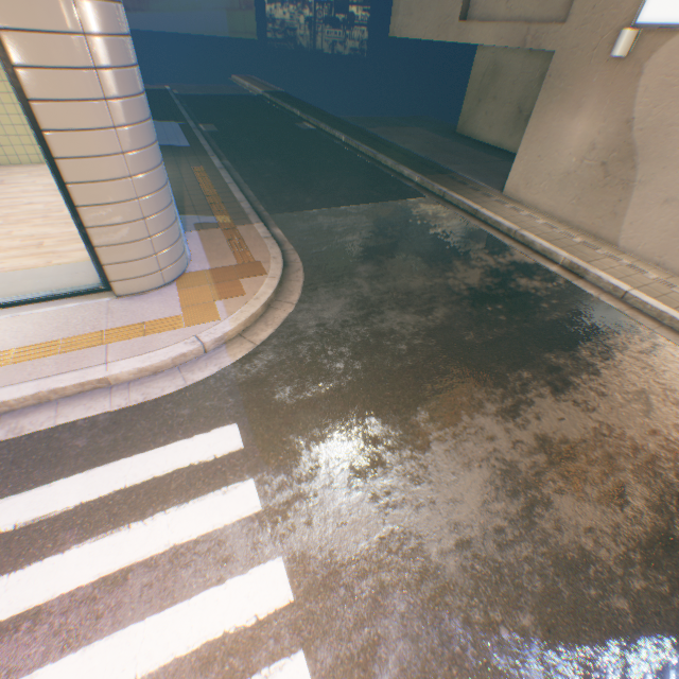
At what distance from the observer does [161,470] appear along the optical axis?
351 centimetres

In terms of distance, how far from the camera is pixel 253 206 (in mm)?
8789

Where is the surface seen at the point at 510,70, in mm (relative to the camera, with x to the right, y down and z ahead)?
(6833, -10725, 13539)

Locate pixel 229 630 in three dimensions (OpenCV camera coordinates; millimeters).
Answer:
(-847, 2247, 2619)

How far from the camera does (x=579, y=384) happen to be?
15.8 ft

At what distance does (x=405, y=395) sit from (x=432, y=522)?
157 centimetres

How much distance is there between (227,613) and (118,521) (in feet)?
4.36

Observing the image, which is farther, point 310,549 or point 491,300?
point 491,300

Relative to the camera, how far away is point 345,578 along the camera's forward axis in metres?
2.92

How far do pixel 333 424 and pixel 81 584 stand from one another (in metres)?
2.60

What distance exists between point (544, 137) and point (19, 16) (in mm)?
10158

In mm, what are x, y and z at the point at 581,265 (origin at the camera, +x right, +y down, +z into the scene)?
(5063, -1540, 7090)

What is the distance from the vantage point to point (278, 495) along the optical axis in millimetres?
3398

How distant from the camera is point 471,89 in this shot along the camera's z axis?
1535 cm

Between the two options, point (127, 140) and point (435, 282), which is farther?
point (435, 282)

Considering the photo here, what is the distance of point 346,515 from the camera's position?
331 centimetres

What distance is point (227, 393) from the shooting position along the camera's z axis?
14.1 feet

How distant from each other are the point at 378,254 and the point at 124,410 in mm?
5442

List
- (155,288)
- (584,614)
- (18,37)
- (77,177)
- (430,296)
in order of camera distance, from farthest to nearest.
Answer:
(430,296), (155,288), (77,177), (18,37), (584,614)

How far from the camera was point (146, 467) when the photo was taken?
3527mm

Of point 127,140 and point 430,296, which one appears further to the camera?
point 430,296

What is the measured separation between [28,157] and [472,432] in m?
12.9

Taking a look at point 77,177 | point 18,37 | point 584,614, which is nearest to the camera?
point 584,614
